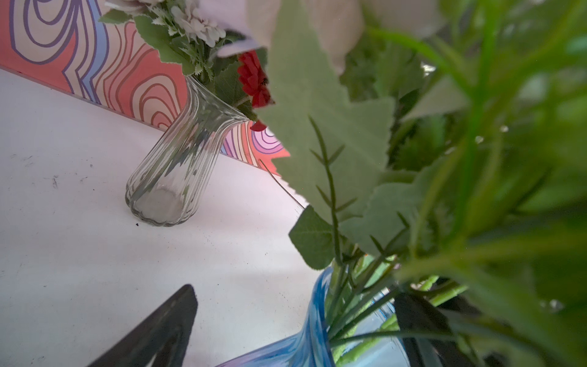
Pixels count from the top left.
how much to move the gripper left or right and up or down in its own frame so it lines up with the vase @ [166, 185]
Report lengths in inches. Left: 7.1 inches and down: 1.9 inches.
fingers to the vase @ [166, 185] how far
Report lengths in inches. 10.6 inches.
